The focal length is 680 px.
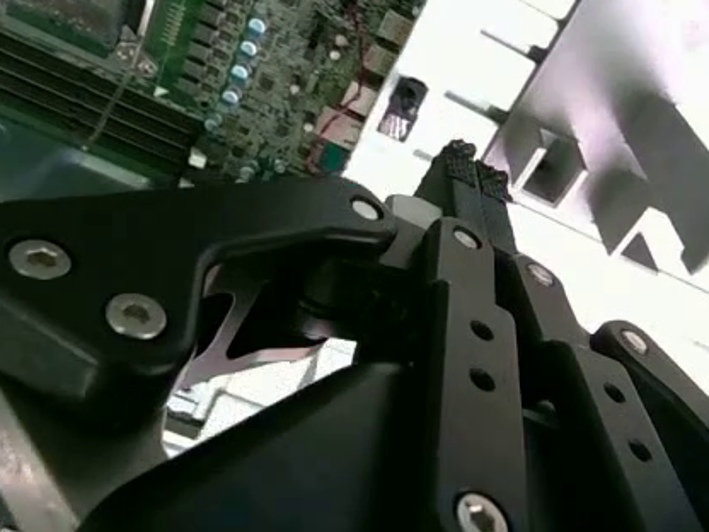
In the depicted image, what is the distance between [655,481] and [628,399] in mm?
16

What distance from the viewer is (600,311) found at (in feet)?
1.444

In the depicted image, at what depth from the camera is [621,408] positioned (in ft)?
0.293

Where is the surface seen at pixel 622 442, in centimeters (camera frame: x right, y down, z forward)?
(3.3, 2.2, 8.2)

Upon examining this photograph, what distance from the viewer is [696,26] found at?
0.325m

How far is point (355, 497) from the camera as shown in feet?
0.227

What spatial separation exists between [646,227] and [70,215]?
0.373 meters

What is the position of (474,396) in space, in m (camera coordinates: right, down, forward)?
(0.014, 0.015, 0.079)

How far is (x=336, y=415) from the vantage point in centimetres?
7.8

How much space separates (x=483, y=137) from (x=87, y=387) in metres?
0.336

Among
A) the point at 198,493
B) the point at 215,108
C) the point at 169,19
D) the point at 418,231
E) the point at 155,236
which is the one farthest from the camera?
the point at 215,108

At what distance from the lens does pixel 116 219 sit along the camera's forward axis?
0.286ft

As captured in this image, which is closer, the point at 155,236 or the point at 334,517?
the point at 334,517

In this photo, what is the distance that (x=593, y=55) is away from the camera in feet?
1.117

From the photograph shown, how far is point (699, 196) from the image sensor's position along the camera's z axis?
274 millimetres

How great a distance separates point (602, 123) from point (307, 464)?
33.7 cm

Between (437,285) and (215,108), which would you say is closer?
(437,285)

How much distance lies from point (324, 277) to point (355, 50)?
25.3cm

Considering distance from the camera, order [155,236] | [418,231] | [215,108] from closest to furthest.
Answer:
1. [155,236]
2. [418,231]
3. [215,108]

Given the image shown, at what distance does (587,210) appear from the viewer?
39.4cm

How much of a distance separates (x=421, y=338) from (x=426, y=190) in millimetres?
67

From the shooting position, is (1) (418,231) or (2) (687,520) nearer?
(2) (687,520)

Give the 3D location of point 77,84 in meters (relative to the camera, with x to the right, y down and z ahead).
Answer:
(-0.146, -0.096, 0.364)
